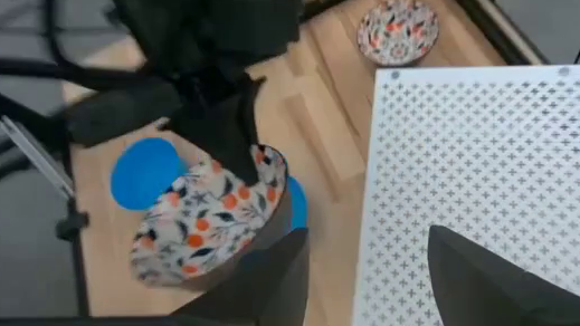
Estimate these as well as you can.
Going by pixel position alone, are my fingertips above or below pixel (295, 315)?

above

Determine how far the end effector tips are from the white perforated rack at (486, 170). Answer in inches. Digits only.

10.8

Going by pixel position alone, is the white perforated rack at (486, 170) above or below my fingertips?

above

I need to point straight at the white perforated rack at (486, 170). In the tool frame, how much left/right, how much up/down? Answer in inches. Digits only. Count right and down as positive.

5.3, 2.3

